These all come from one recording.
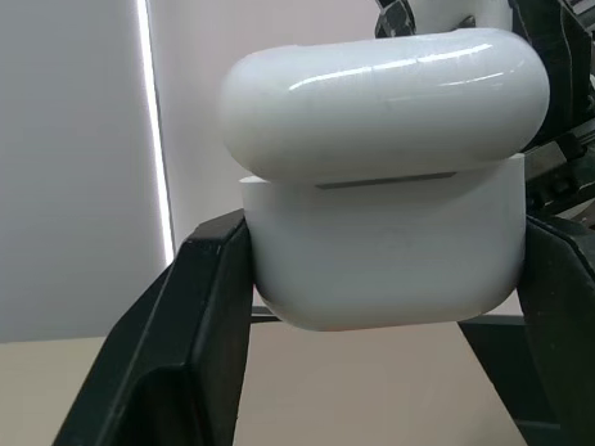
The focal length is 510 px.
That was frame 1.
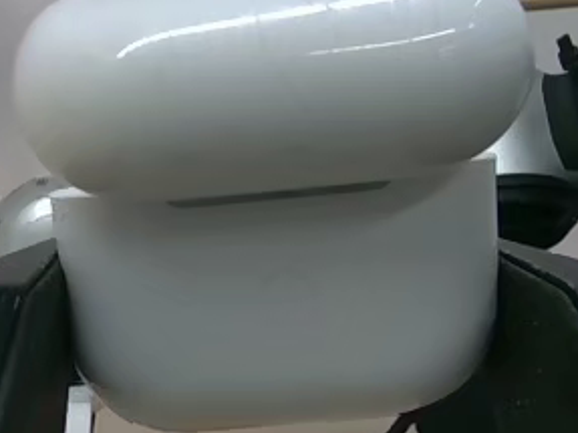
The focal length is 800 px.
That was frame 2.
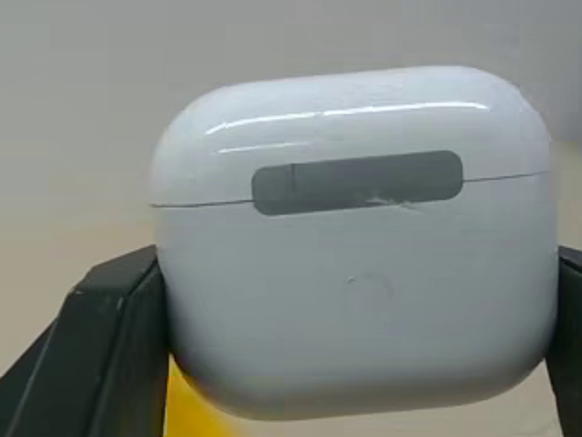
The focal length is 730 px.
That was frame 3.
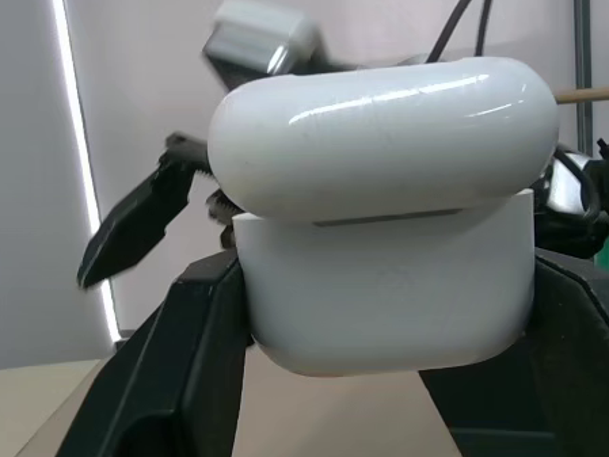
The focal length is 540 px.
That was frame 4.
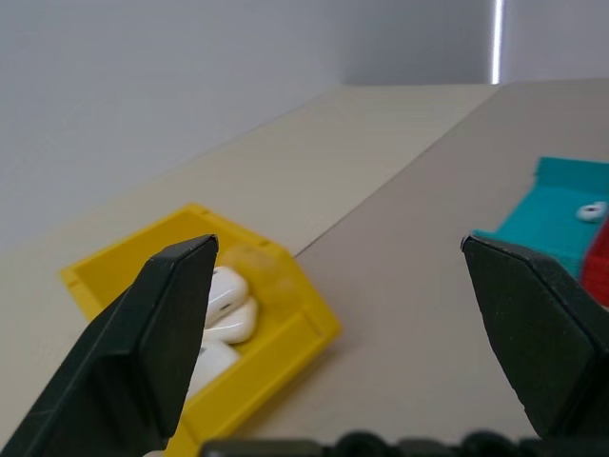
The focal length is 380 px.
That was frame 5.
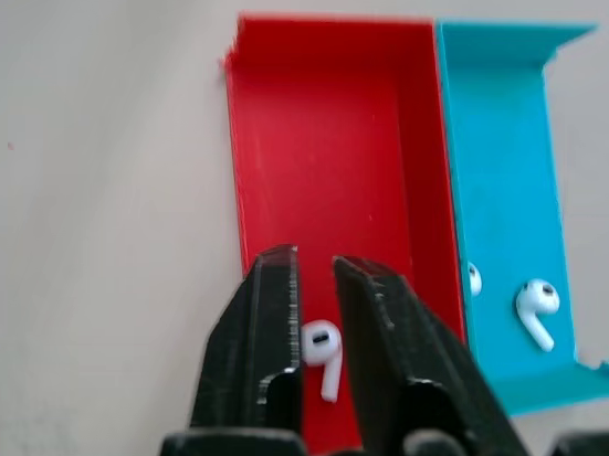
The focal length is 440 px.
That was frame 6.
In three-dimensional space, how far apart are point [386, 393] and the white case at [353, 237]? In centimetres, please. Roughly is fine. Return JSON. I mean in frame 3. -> {"value_cm": 2}
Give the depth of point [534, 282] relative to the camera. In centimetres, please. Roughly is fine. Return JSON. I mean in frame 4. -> {"value_cm": 9}
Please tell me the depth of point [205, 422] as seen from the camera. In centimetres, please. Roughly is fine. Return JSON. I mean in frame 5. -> {"value_cm": 18}
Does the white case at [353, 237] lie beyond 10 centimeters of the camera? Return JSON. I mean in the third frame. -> {"value": false}
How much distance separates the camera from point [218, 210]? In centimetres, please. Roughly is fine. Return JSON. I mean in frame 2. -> {"value_cm": 9}
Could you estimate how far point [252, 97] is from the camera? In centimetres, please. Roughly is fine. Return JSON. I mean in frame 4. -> {"value_cm": 8}
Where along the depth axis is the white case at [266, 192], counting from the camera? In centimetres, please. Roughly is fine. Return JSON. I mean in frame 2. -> {"value_cm": 8}
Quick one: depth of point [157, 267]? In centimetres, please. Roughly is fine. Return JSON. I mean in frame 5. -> {"value_cm": 8}
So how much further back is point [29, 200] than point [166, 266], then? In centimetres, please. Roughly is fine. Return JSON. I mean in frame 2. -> {"value_cm": 24}
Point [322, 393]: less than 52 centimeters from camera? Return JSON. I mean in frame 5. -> {"value": true}
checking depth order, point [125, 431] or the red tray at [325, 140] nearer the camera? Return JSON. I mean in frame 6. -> {"value": "point [125, 431]"}
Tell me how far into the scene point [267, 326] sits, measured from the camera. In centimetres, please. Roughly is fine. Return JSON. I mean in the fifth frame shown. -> {"value_cm": 26}
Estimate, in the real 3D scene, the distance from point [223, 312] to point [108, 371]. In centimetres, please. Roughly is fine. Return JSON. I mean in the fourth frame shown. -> {"value_cm": 2}
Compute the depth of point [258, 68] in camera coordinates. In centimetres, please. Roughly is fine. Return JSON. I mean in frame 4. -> {"value_cm": 19}
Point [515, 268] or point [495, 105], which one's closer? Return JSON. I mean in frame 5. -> {"value": "point [515, 268]"}
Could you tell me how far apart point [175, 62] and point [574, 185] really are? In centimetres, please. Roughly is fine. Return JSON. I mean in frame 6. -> {"value_cm": 18}
